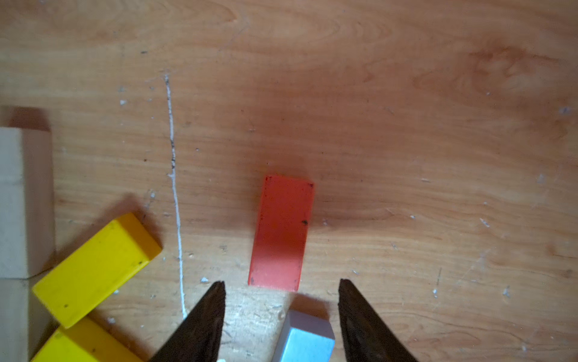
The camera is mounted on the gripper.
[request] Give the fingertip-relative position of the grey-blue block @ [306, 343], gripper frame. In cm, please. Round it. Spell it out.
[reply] one centimetre to the right, five centimetres down and zero centimetres forward
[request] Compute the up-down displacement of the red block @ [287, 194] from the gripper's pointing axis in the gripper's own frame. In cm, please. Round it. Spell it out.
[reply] three centimetres up
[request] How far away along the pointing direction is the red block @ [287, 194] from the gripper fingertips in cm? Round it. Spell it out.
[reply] four centimetres
